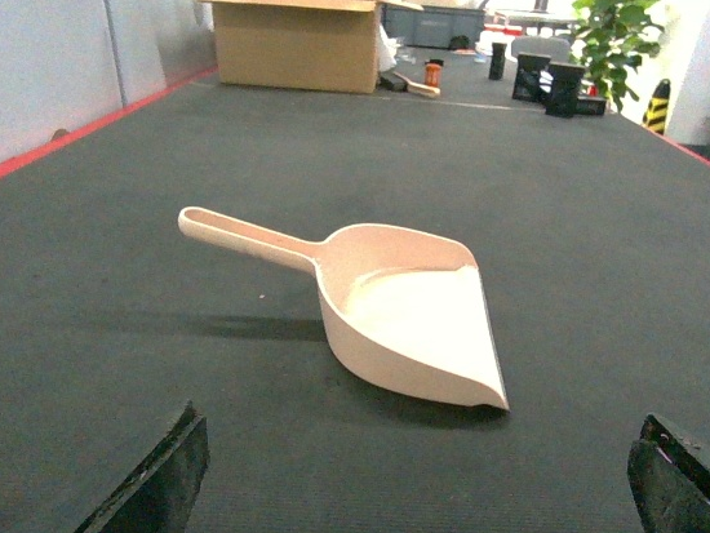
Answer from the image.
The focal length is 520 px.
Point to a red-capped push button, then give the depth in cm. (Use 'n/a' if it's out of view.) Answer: n/a
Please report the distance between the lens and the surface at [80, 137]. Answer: 114.2 cm
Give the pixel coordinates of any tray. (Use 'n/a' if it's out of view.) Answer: [403, 310]
